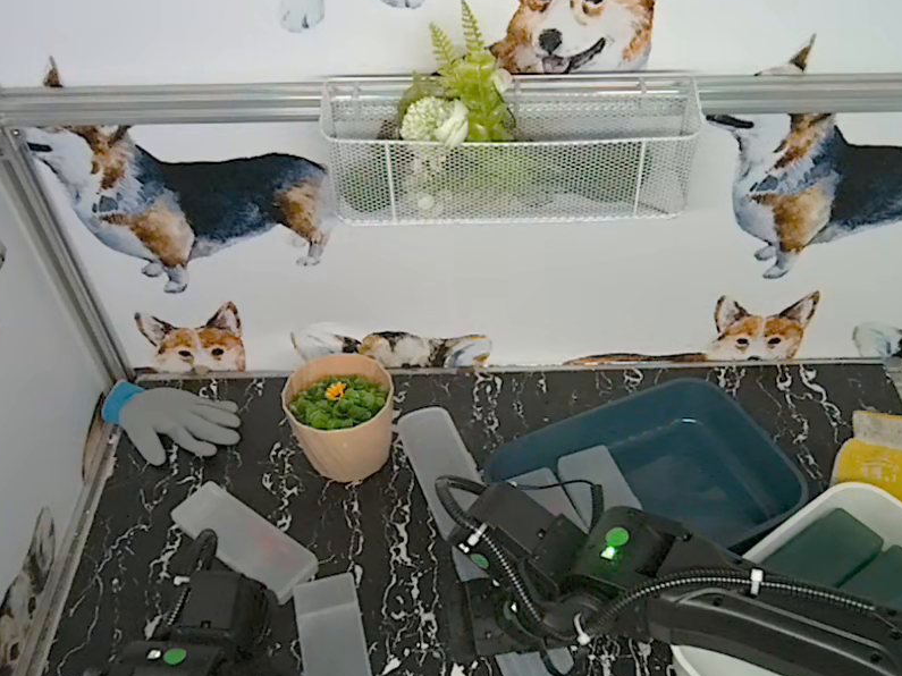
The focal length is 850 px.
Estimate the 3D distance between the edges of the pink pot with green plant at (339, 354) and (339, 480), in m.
0.163
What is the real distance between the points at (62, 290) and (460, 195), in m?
0.566
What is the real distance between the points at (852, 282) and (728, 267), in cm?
18.0
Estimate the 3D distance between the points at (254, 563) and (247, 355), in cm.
37.6
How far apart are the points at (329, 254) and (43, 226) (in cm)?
34.6
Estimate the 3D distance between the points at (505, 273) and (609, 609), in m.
0.701
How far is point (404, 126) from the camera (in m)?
0.873
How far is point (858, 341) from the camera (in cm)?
126.7
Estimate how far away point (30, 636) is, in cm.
103.1
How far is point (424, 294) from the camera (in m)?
1.196
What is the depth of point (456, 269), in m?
1.163
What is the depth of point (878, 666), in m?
0.478
